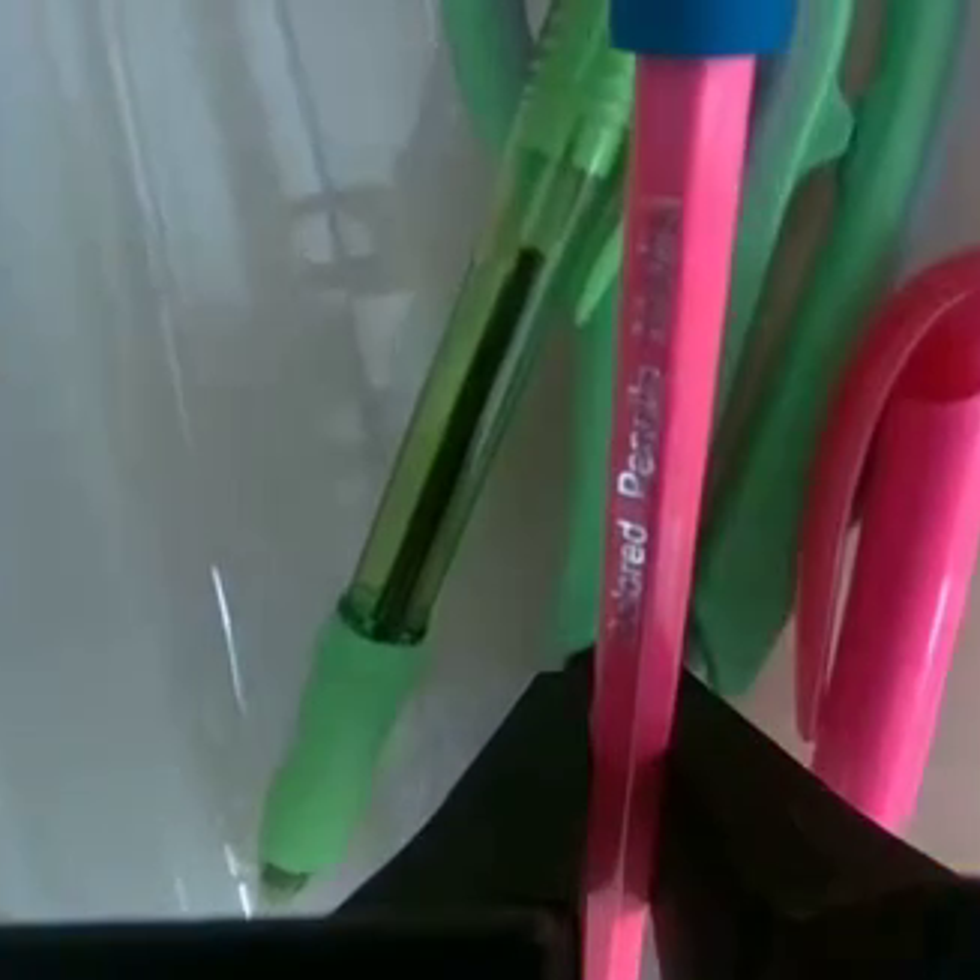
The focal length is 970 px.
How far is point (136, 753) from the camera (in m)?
0.121
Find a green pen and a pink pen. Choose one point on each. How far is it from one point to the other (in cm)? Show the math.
Green pen: at (546, 229), depth ≈ 8.9 cm
Pink pen: at (921, 409), depth ≈ 9.4 cm
Gap across the image ≈ 4.0 cm
Depth gap = 9.4 − 8.9 = 0.5 cm
Total distance = √(gap across the image² + depth gap²) = √(4.0² + 0.5²) = 4.0 cm
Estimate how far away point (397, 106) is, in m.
0.099
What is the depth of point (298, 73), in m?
0.098
